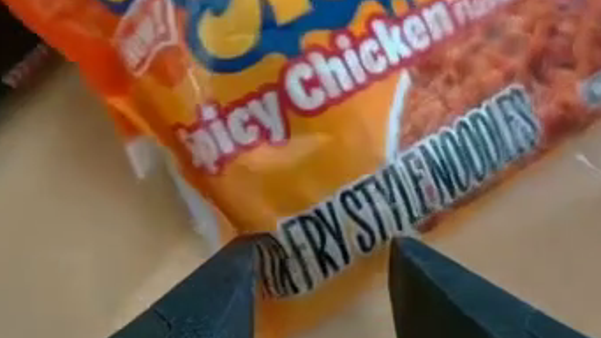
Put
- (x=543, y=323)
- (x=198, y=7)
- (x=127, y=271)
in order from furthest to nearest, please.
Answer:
(x=127, y=271)
(x=198, y=7)
(x=543, y=323)

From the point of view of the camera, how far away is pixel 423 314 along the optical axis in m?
0.09

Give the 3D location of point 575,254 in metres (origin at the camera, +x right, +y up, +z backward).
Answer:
(0.064, -0.020, -0.138)

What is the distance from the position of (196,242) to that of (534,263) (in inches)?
3.07

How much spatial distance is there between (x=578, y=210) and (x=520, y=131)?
0.04 metres

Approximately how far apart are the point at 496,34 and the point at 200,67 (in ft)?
0.20

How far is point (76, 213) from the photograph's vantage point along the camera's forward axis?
0.12 meters

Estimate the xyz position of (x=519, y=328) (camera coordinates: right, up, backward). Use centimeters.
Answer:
(2.6, -1.9, -7.1)

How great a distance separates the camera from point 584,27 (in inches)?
4.98

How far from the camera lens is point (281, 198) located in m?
0.10

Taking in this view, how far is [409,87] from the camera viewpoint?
0.11 m

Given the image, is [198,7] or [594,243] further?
[594,243]

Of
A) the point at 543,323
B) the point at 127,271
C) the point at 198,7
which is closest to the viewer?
the point at 543,323

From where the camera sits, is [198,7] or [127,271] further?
[127,271]

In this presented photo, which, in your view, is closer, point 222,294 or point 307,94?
point 222,294

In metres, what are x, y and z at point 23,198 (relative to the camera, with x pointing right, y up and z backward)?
(-0.062, -0.006, -0.124)

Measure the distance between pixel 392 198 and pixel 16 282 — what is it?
7.9cm

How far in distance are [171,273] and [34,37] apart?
0.06 metres

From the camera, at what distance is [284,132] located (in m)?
0.10

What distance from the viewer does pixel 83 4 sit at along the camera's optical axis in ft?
0.33

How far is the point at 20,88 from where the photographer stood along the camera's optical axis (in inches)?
5.12

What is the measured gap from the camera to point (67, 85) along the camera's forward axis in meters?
0.14

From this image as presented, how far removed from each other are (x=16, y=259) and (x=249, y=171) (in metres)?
0.06
